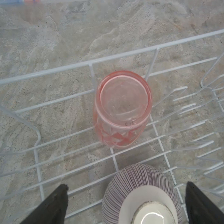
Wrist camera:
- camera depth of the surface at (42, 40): 0.293 meters
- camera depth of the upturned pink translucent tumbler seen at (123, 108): 0.140 meters
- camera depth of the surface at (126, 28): 0.312 meters
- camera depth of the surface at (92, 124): 0.249 meters
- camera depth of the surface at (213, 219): 0.059 meters
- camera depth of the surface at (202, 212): 0.067 meters
